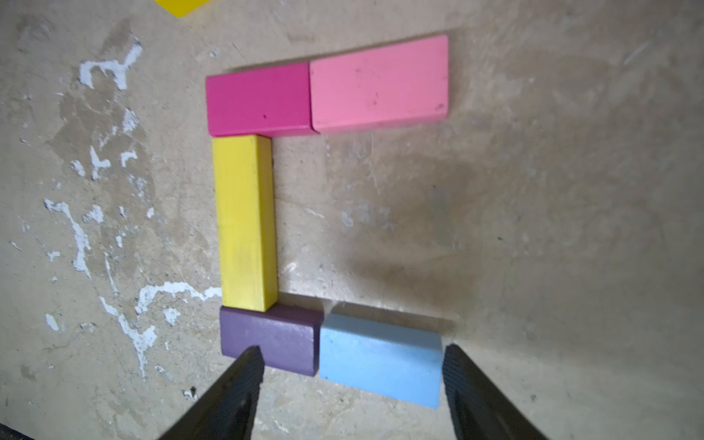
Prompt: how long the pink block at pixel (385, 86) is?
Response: 2.3 inches.

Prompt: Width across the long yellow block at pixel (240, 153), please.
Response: 1.2 inches.

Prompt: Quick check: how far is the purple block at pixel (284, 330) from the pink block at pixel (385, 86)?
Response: 4.9 inches.

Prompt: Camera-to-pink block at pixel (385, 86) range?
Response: 4.2 inches.

